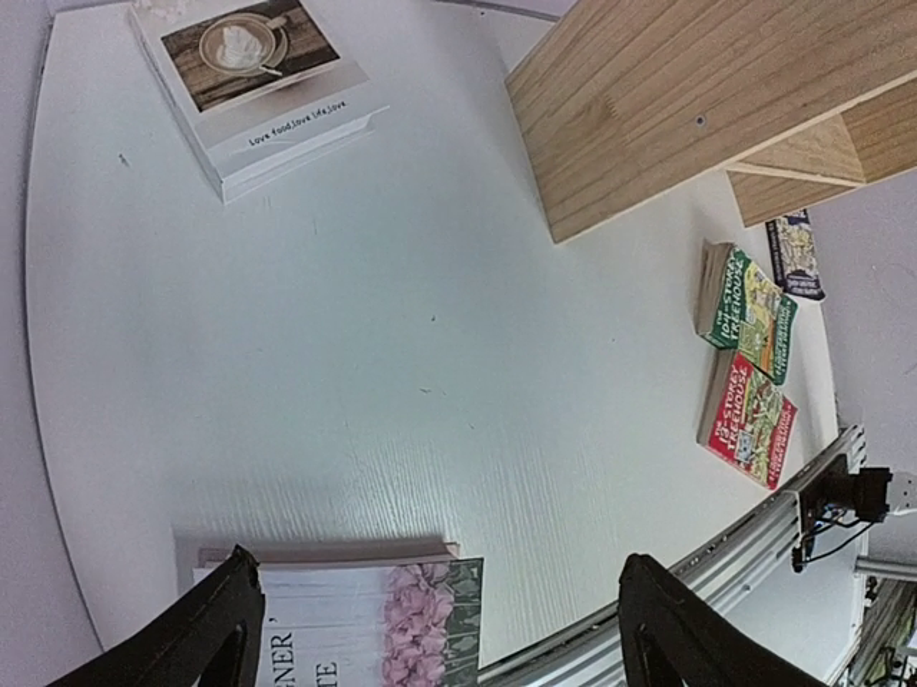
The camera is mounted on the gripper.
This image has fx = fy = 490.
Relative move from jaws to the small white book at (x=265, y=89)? 14.7 cm to the left, 12.2 cm up and 33.5 cm forward in the hand's frame.
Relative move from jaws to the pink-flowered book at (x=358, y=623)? 6.4 cm to the left, 23.8 cm down and 13.2 cm forward in the hand's frame.
